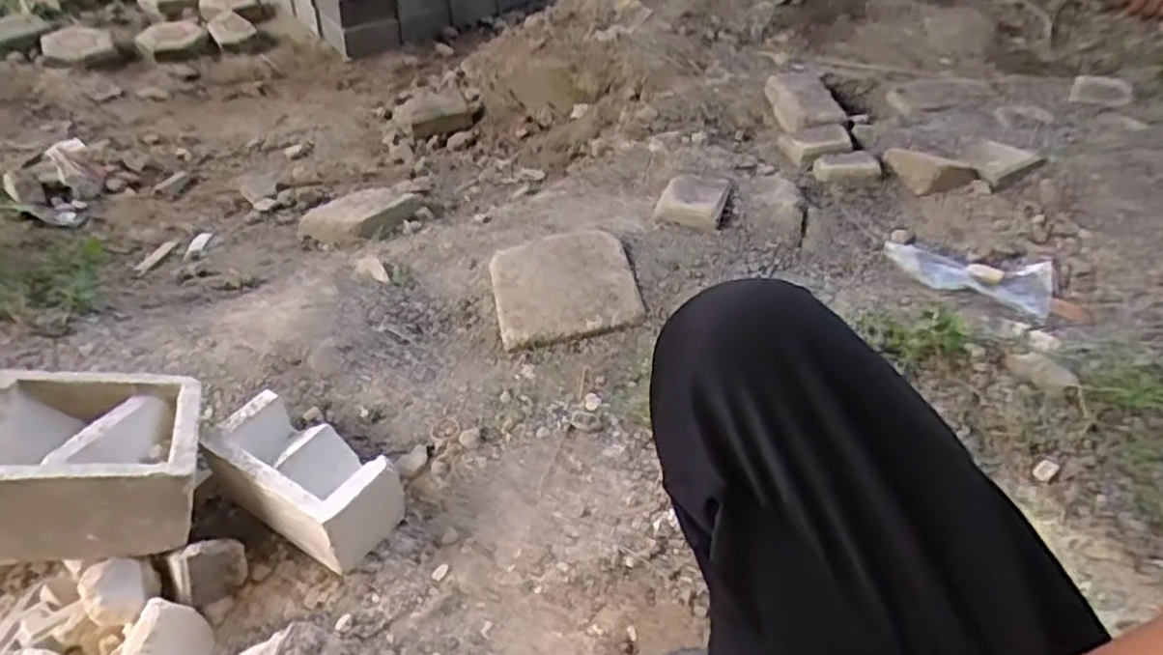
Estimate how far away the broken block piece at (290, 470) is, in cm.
80.8
